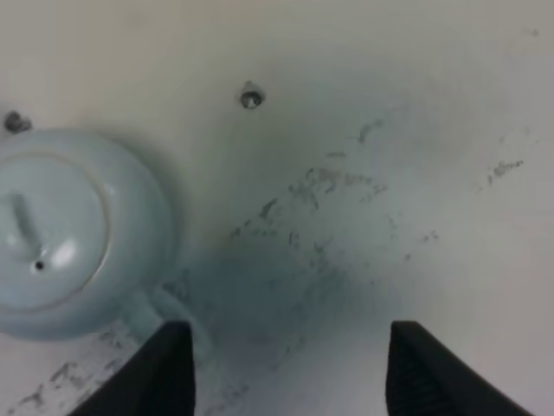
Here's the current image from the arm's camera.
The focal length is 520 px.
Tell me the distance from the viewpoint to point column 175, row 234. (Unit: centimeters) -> ~23.2cm
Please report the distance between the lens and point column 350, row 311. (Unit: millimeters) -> ~231mm
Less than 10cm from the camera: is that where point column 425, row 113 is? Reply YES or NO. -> NO
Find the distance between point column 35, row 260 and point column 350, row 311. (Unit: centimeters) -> ~13.0cm
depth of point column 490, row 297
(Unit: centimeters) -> ~23.2cm
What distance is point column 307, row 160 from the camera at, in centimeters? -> ~23.5cm
